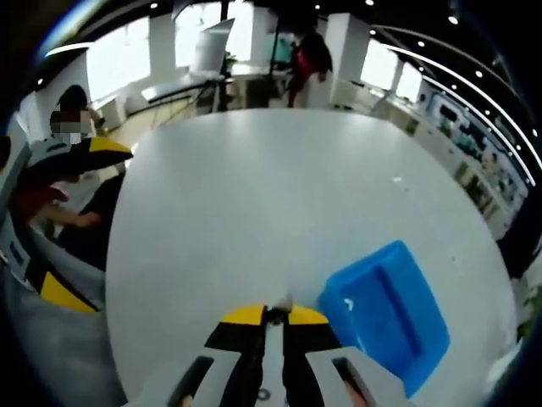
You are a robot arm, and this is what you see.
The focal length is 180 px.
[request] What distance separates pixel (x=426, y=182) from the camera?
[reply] In this image, the depth of pixel (x=426, y=182) is roughly 39.7 cm.
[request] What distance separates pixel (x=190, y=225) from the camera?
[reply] In this image, the depth of pixel (x=190, y=225) is roughly 23.3 cm.
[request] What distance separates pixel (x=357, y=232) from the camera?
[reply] In this image, the depth of pixel (x=357, y=232) is roughly 25.5 cm.
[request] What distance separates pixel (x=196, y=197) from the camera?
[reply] In this image, the depth of pixel (x=196, y=197) is roughly 26.8 cm.
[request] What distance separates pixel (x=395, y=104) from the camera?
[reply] In this image, the depth of pixel (x=395, y=104) is roughly 199.2 cm.
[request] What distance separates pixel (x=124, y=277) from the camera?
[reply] In this image, the depth of pixel (x=124, y=277) is roughly 16.9 cm.
